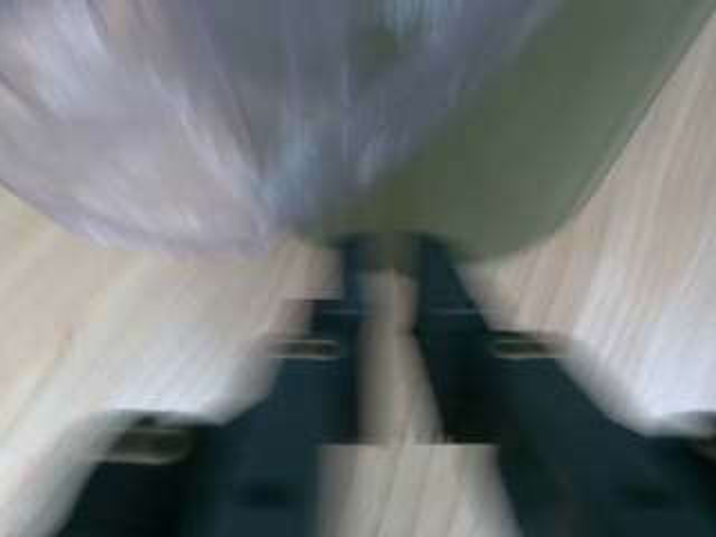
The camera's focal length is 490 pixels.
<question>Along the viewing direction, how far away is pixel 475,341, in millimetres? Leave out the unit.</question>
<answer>78</answer>
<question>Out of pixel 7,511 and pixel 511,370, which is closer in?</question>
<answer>pixel 511,370</answer>
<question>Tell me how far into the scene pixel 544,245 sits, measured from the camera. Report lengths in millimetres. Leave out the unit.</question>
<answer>184</answer>
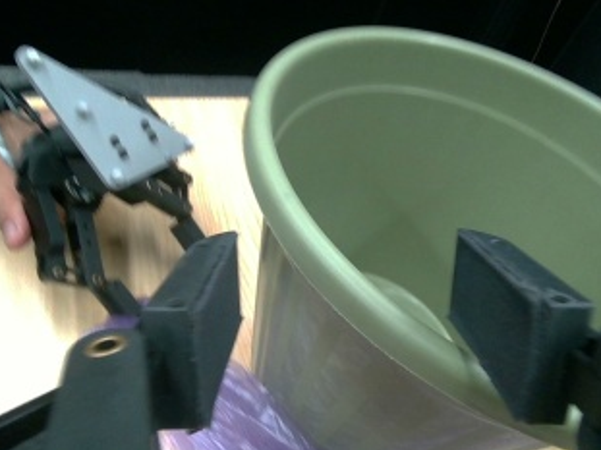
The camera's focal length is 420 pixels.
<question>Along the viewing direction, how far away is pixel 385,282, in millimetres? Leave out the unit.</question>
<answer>283</answer>
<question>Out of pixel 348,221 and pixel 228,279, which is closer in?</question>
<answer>pixel 228,279</answer>
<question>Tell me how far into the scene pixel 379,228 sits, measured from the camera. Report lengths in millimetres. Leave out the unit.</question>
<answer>267</answer>
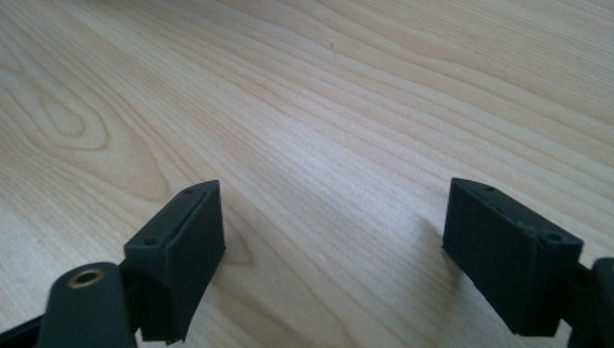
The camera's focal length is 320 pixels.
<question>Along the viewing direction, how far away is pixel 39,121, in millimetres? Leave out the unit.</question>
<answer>132</answer>
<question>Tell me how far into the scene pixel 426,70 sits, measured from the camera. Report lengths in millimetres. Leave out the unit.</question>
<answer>146</answer>
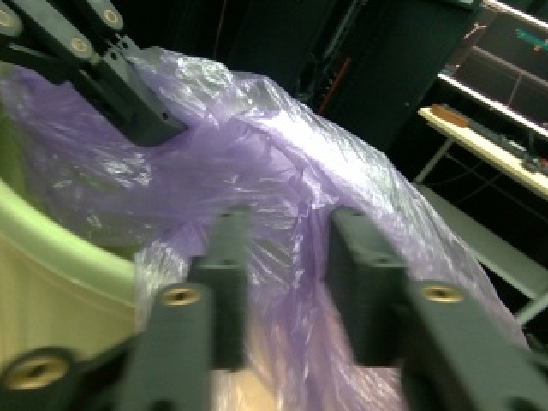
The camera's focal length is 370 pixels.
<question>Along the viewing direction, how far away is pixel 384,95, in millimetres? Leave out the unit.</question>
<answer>1716</answer>
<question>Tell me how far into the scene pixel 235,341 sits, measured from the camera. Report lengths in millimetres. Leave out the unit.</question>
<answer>74</answer>
